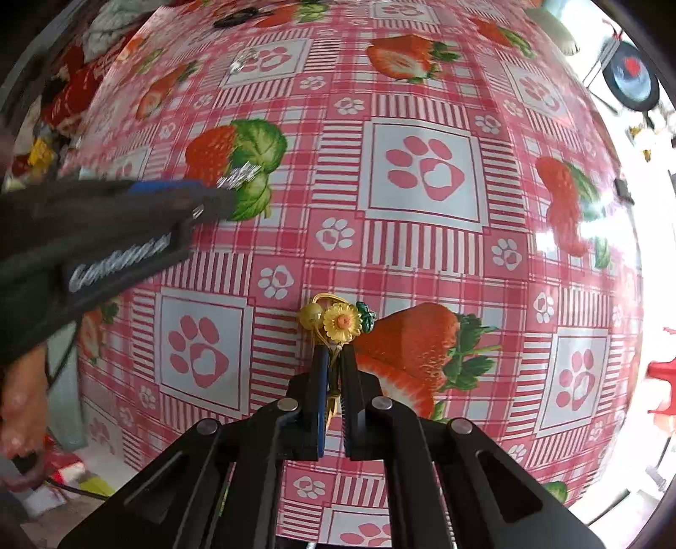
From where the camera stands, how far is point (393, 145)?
0.137 m

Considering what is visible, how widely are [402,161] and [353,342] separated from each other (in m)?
0.106

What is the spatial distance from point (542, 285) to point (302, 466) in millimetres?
178

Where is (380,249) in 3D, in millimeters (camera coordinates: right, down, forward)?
(25, -20, 133)

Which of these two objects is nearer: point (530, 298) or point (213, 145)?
point (530, 298)

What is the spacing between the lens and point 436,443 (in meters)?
0.063

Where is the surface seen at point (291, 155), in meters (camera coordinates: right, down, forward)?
(-0.025, -0.082, 0.145)

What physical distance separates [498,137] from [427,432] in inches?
7.11

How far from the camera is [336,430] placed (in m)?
0.125

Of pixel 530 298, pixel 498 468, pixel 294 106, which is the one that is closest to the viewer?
pixel 498 468

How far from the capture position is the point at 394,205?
0.134m

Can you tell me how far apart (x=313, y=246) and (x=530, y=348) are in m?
0.139

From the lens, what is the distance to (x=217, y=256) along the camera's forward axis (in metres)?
0.144

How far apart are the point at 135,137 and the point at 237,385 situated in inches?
10.04

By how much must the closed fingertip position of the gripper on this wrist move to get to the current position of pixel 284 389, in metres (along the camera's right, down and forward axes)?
(-0.027, 0.019, 0.003)

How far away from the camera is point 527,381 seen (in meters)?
0.113

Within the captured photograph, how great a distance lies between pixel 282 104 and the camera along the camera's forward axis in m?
0.151

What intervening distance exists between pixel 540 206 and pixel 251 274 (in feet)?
0.612

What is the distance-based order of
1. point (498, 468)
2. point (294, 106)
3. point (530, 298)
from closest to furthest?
point (498, 468) → point (530, 298) → point (294, 106)

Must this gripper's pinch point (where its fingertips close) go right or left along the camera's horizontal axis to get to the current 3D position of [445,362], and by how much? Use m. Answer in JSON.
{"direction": "right", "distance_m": 0.058}

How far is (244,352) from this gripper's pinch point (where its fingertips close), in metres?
0.050

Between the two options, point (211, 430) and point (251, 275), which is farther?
point (251, 275)

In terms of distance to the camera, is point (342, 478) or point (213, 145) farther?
point (213, 145)

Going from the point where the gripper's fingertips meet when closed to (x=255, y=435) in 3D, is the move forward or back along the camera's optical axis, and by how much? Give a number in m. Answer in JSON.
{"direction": "back", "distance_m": 0.069}

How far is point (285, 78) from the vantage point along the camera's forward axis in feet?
0.505

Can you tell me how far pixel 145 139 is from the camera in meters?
0.168

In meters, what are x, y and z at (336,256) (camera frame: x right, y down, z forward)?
(0.002, -0.016, 0.135)
